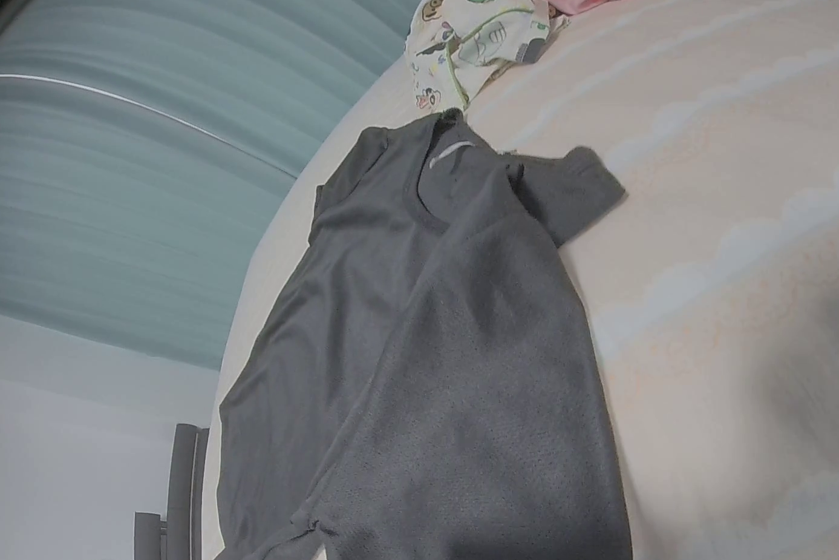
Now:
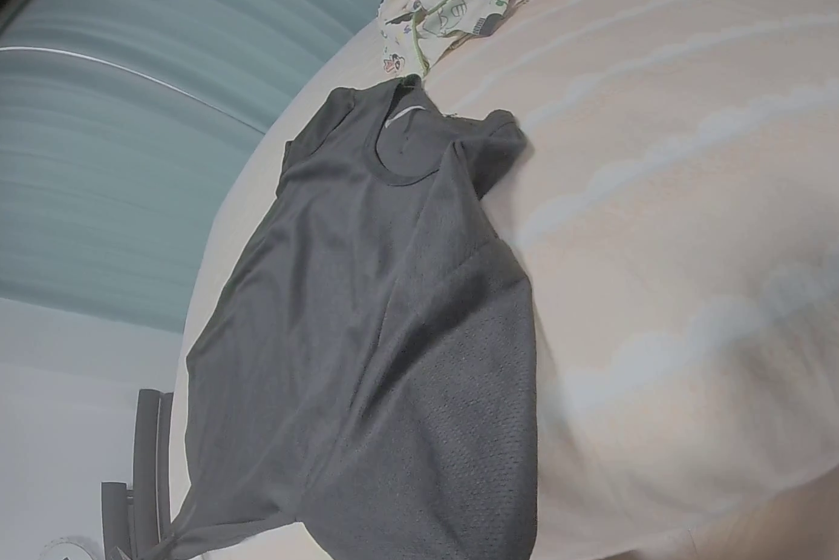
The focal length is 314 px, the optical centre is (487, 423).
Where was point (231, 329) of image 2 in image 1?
[264, 385]
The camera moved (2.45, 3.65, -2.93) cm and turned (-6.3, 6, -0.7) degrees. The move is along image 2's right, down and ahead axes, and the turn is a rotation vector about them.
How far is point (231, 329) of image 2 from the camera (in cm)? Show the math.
Same point in image 1: (264, 385)
Lens distortion: too large to triangulate
Estimated depth: about 32.7 cm
